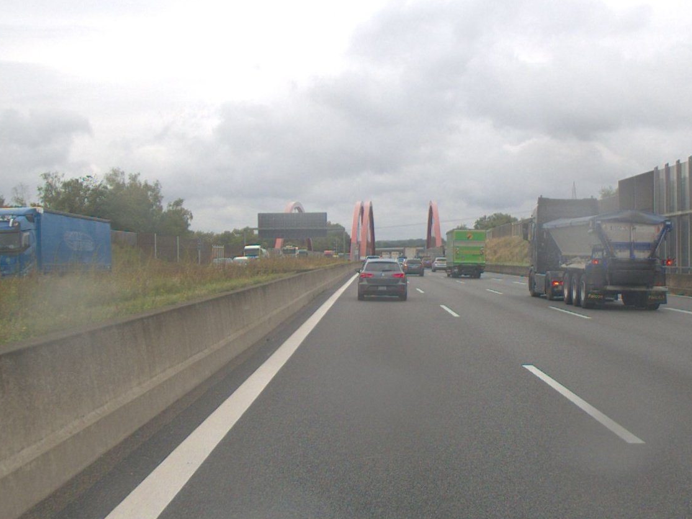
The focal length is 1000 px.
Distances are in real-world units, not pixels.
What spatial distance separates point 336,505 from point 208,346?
7.01m

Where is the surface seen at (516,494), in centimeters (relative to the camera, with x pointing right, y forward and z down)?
(111, 648, 146)

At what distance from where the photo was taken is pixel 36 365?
6.67 meters

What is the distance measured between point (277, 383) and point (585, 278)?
21.1 metres

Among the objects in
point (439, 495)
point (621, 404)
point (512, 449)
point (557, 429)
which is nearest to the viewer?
point (439, 495)

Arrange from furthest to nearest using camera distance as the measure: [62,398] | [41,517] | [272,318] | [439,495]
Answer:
[272,318]
[62,398]
[439,495]
[41,517]

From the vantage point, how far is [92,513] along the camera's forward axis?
6050 millimetres

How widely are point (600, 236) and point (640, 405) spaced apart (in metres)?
20.5

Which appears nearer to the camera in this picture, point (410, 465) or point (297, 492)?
point (297, 492)

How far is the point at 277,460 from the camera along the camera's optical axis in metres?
7.56

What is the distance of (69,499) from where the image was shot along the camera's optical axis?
6.39 m

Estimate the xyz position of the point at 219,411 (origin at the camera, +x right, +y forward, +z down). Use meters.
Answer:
(-1.22, 9.78, 1.41)

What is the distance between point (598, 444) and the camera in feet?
26.9

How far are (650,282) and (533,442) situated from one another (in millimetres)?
21940

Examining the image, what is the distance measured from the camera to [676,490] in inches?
260

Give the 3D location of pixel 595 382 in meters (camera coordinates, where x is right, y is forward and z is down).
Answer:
(3.11, 12.34, 1.47)

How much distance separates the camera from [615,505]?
20.4 ft

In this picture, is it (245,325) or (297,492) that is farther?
(245,325)

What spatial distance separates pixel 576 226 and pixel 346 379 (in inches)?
873

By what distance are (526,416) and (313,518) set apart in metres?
4.37

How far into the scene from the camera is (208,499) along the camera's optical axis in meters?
6.44

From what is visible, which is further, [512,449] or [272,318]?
[272,318]

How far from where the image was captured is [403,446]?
8103mm
